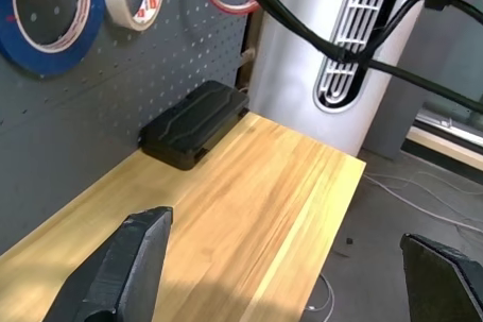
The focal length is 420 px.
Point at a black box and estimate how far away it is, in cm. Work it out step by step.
Position in the image: (190, 126)
Edges: (175, 104), (215, 144)
Size in pixels = sqrt((215 - 175)^2 + (144 - 104)^2) = 57 px
Actual size ≈ 8.2 cm
Depth = focal length * actual size / size in pixels = 420 * 8.2 / 57 = 60.4 cm
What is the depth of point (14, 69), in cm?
32.6
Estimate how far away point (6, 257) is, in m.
0.402
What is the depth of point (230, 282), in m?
0.457
